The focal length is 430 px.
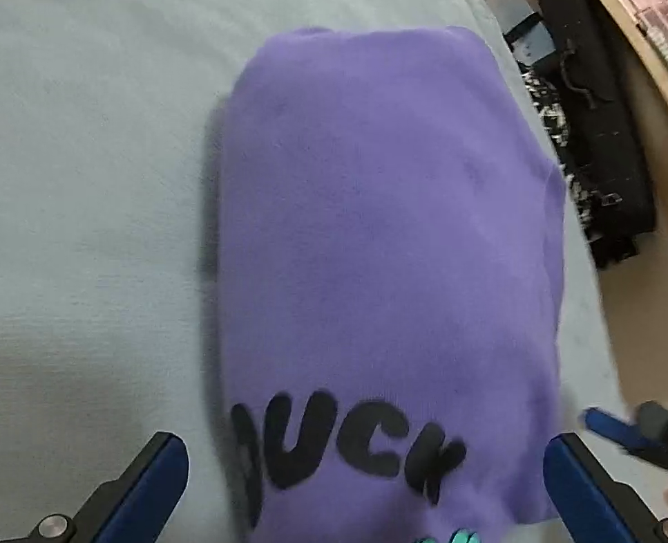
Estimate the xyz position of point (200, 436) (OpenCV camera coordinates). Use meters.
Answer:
(-0.048, 0.057, 0.137)

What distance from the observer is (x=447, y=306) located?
5.18 inches

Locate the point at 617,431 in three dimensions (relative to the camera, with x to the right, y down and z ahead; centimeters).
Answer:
(18.6, 10.2, 22.0)

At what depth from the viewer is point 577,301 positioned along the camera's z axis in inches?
16.66

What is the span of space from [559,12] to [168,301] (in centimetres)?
109.4

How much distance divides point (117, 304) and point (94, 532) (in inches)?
3.45

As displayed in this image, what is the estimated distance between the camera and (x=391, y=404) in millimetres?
122

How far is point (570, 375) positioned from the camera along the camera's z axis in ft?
1.140

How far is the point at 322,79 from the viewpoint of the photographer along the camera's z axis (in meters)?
0.151

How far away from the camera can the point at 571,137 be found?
2.738 feet

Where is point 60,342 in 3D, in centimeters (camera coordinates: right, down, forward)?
(-9.0, 2.0, 11.7)

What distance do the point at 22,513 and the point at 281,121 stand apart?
0.522 feet

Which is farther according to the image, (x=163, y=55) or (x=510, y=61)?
(x=510, y=61)

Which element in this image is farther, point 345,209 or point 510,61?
point 510,61

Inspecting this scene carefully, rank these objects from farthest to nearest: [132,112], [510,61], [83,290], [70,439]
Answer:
[510,61] → [132,112] → [83,290] → [70,439]

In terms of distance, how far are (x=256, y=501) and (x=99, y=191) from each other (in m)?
0.122

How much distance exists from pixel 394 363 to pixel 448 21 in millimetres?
526

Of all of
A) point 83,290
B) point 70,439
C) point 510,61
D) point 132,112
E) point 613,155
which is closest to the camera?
point 70,439

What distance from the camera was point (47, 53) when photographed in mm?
143

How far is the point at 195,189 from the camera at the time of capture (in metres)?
0.168

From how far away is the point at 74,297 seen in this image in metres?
0.125
